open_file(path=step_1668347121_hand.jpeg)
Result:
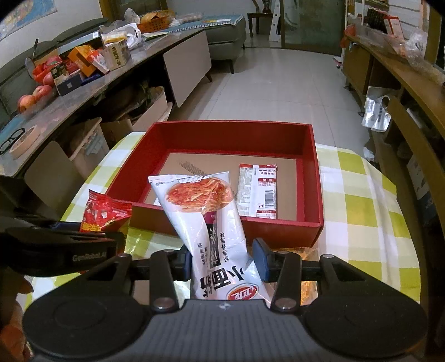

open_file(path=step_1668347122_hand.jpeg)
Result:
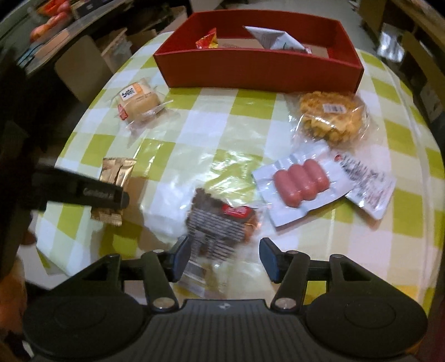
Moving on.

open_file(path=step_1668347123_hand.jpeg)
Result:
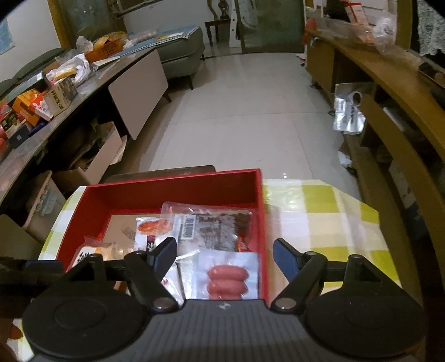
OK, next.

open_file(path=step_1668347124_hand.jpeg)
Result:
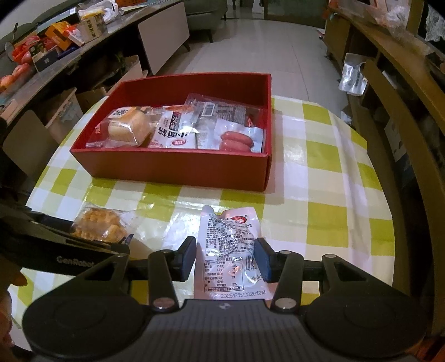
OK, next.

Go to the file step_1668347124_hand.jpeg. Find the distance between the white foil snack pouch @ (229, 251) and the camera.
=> 14.1 centimetres
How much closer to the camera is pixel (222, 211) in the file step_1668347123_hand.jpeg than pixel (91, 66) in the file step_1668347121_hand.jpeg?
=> 20.2 centimetres
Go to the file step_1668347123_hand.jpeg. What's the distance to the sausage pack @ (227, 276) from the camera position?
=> 21.9 centimetres
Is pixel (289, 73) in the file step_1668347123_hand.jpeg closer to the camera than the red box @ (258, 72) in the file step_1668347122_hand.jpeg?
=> no
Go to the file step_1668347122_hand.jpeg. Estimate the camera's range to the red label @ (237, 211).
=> 19.6 centimetres
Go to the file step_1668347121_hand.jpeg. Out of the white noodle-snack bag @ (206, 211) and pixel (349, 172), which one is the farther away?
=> pixel (349, 172)
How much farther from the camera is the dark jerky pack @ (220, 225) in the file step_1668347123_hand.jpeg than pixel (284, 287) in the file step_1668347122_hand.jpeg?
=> 19.9 centimetres
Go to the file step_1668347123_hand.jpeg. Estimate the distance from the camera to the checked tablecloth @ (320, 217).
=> 27.5 centimetres
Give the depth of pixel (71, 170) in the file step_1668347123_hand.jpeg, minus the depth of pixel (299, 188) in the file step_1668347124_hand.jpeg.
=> 26.1 centimetres
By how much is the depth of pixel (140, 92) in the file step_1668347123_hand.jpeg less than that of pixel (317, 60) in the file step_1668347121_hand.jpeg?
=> 69.0 centimetres
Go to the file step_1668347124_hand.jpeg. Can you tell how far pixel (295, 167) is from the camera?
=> 27.5 centimetres
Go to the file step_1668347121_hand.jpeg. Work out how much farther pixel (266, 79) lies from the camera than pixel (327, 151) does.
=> 86.2 centimetres
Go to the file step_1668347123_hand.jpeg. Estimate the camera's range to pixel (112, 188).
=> 29.3 centimetres
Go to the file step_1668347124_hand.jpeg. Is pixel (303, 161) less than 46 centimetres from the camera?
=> yes
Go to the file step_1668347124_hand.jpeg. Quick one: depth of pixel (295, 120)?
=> 32.7 centimetres
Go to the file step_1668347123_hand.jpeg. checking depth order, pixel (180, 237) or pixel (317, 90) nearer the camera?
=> pixel (180, 237)
